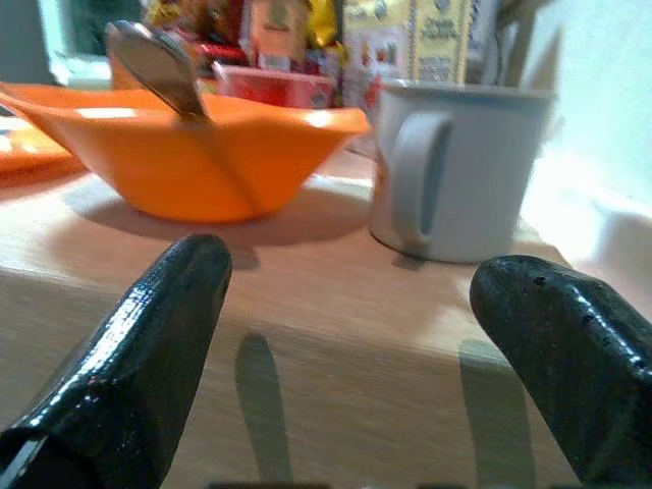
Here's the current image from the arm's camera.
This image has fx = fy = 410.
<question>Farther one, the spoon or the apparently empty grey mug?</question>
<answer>The apparently empty grey mug</answer>
